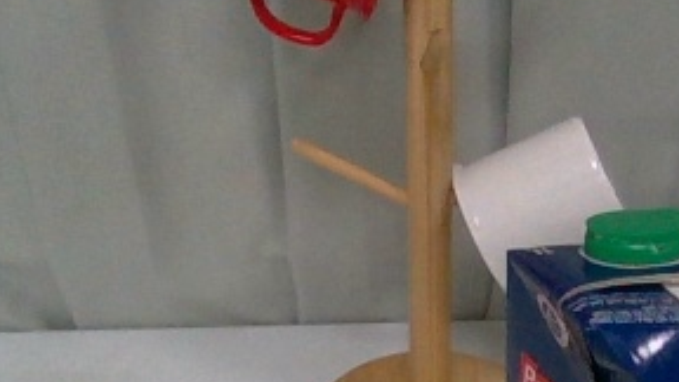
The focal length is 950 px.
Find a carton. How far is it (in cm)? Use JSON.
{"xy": [635, 366], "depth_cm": 23.7}
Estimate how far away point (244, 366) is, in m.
0.578
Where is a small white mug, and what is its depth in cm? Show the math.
Location: (534, 194)
Edges: (469, 232), (602, 170)
Size in the image = √((602 − 469)² + (232 − 170)²) = 147 px
True size ≈ 6.5 cm
Distance from the camera = focal length × true size ÷ size in the image = 950 × 6.5 ÷ 147 = 42.0 cm
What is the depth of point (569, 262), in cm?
27.9
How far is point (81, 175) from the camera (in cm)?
52.8
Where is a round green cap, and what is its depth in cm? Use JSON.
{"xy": [644, 236], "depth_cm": 27.1}
